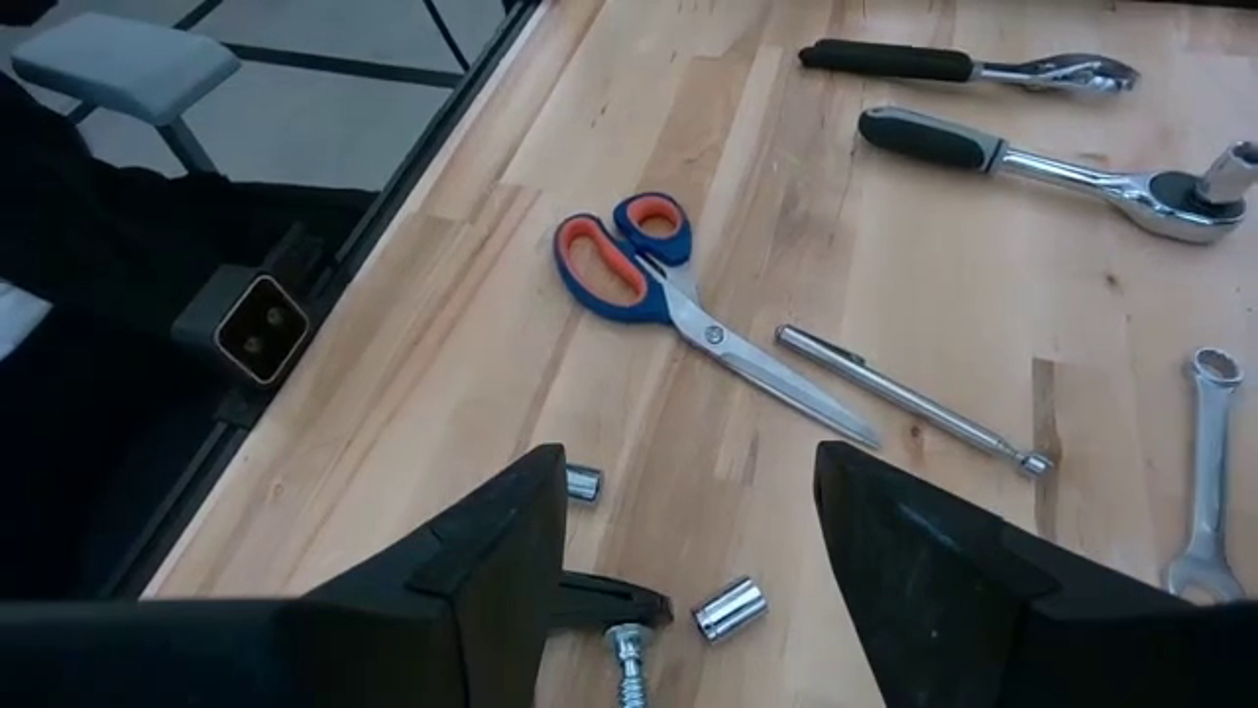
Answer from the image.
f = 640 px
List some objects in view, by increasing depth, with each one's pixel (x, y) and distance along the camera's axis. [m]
1. silver socket: [740, 602]; 0.243 m
2. silver telescopic magnet pen: [852, 366]; 0.302 m
3. blue orange scissors: [653, 252]; 0.348 m
4. gray stool: [154, 75]; 0.531 m

